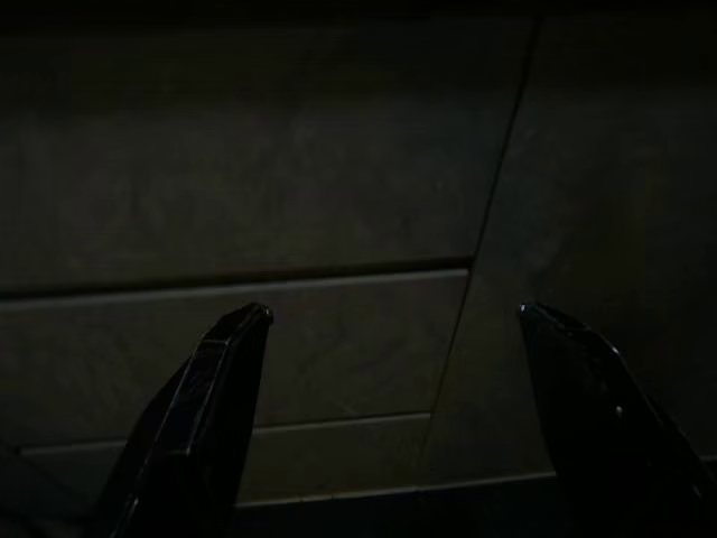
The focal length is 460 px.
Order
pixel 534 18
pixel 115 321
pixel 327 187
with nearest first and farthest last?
pixel 534 18, pixel 327 187, pixel 115 321

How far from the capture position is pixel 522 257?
393mm

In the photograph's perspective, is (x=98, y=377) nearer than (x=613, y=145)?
No

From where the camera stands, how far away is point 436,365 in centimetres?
50.1

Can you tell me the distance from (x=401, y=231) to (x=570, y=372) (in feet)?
0.934

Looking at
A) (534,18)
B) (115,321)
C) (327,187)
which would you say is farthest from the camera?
(115,321)

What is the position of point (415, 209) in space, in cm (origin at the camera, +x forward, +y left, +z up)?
(35.1, -4.1, 4.2)

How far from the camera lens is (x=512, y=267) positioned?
40.1cm

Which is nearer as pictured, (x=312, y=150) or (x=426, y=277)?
(x=312, y=150)

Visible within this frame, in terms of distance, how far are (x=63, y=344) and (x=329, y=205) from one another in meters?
0.309

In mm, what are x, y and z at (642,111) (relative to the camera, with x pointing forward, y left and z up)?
(305, -188, 102)

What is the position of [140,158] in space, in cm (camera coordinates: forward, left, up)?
(30.6, 14.9, 7.1)

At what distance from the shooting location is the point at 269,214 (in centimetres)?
34.5

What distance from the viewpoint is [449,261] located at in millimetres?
392

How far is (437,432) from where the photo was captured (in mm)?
601

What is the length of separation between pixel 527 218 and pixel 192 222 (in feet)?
0.856

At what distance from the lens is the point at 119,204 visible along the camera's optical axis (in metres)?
0.332

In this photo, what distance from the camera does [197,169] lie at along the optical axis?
316mm

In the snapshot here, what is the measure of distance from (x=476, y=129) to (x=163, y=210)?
0.232 metres

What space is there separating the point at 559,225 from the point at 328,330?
0.228 m

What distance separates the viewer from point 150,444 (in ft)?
0.213

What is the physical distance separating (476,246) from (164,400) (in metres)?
0.336

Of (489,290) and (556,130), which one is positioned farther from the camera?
(489,290)
